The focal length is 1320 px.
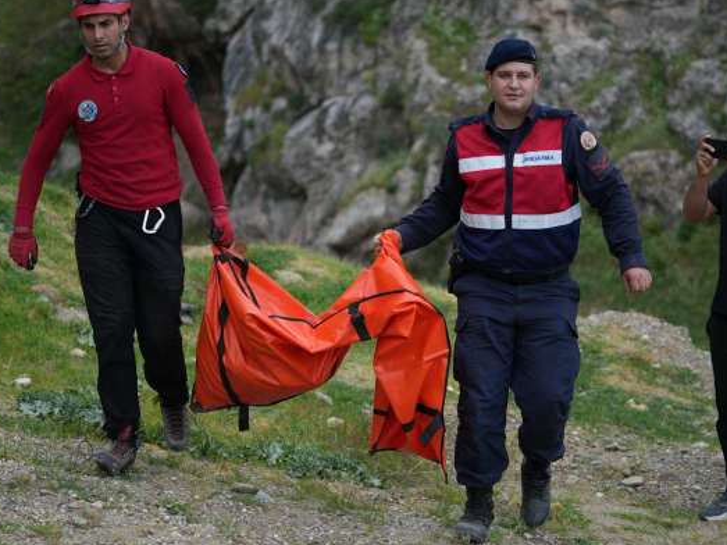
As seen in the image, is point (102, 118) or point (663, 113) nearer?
point (102, 118)

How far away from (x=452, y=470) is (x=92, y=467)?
2491 mm

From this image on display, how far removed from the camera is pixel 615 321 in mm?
15611

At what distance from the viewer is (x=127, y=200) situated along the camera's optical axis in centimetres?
677

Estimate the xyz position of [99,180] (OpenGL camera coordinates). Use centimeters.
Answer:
(-136, 48, -678)

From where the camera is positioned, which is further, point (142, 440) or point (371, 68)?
point (371, 68)

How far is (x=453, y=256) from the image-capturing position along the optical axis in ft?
22.5

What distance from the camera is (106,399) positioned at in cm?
692

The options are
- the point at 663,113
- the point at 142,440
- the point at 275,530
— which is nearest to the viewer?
the point at 275,530

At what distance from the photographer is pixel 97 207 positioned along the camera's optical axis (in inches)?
268

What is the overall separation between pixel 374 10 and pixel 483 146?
29.1 meters

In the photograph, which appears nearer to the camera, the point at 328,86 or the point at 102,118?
the point at 102,118

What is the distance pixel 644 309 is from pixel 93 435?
18885 mm

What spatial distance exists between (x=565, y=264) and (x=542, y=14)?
90.4ft

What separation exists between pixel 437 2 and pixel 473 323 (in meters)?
28.8

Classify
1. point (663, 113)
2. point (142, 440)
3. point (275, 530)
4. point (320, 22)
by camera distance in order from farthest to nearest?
point (320, 22)
point (663, 113)
point (142, 440)
point (275, 530)

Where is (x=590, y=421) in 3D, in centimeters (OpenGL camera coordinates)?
(189, -124, -1096)

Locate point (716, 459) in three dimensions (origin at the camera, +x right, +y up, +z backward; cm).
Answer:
(258, -136, -959)

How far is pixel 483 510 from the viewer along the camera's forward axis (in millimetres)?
6664

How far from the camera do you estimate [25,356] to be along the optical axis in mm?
9654

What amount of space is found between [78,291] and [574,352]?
6446mm

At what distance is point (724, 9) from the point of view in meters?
31.7

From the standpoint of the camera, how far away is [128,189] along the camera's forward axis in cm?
676
